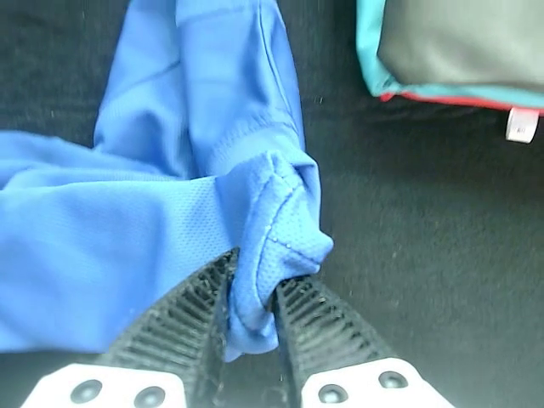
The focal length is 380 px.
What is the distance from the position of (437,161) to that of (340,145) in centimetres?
5.4

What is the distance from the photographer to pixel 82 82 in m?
0.206

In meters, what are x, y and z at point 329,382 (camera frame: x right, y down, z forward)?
(0.012, 0.036, 0.076)

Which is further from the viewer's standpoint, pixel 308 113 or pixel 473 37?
pixel 308 113

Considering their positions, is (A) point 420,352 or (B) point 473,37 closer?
(B) point 473,37

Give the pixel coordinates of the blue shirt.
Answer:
(171, 221)

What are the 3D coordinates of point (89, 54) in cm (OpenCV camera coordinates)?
(-9.6, -7.7, 20.7)

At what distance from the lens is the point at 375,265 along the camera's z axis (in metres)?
0.207

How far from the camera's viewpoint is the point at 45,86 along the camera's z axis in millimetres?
205

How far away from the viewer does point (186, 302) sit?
0.103 m

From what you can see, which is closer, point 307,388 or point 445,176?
point 307,388

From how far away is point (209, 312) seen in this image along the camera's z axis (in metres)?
0.100

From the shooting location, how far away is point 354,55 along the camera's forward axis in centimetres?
21.3

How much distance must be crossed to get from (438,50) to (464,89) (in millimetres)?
20

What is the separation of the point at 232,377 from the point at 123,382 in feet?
0.451

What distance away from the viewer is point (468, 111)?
0.700 ft

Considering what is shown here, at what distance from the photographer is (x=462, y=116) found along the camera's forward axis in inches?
8.39

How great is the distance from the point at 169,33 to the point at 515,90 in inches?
6.12
